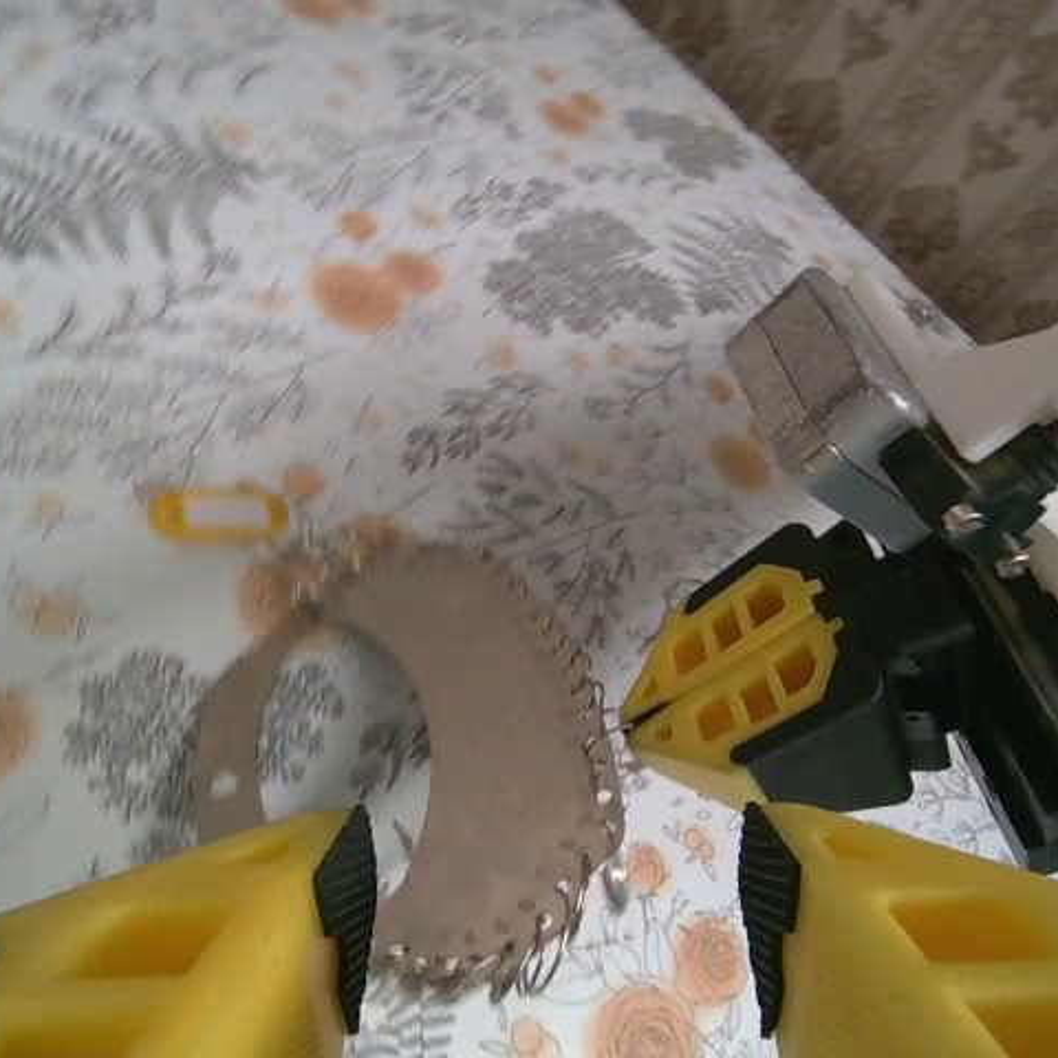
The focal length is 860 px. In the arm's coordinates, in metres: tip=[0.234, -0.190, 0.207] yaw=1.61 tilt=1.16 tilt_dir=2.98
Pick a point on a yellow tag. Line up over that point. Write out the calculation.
Yellow tag: pixel (190, 516)
Spot straight below the gripper: (265, 1056)
Offset right in the image ~ -0.059 m
Offset up in the image ~ 0.168 m
Image right, in the arm's axes = (cos(yaw), sin(yaw)) = (cos(1.61), sin(1.61)) = (-0.039, 0.999)
Image up, in the arm's axes = (-sin(yaw), cos(yaw)) = (-0.999, -0.039)
Move = offset right * image right + offset up * image up = -0.059 * (-0.039, 0.999) + 0.168 * (-0.999, -0.039) = (-0.166, -0.065) m
Goal = tip + move = (0.234, -0.190) + (-0.166, -0.065) = (0.068, -0.255) m
Distance to move = sqrt((-0.166)**2 + (-0.065)**2) = 0.178 m
Lined up before the move (within 0.02 m)? 0.178 >= 0.02, so no
